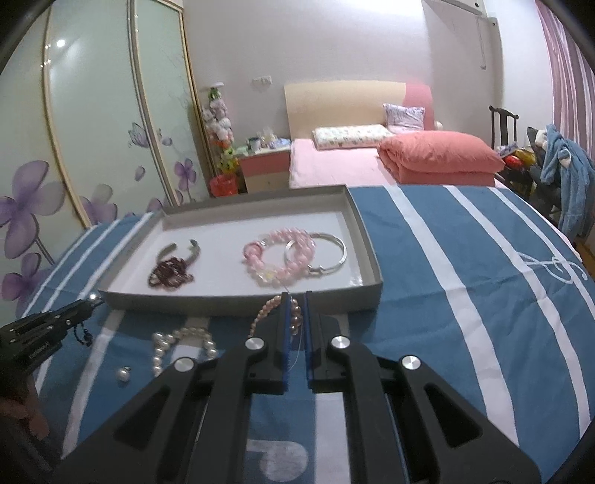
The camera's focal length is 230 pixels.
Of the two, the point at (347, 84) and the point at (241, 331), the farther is the point at (347, 84).
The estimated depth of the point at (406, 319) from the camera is 17.9 centimeters.
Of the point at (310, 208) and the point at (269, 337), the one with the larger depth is the point at (310, 208).
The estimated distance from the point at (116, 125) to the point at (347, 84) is 192.0 centimeters.
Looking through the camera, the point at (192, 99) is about 177.1 centimeters away.
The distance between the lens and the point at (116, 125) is 91.3 centimeters.
